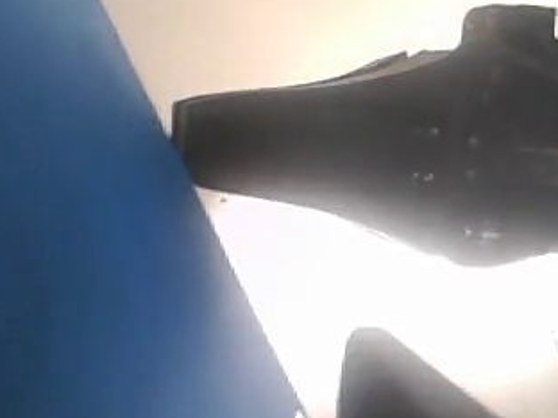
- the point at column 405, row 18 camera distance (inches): 23
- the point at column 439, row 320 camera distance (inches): 17
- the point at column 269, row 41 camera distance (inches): 15
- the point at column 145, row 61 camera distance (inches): 11
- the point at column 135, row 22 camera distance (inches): 11
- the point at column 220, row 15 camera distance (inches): 13
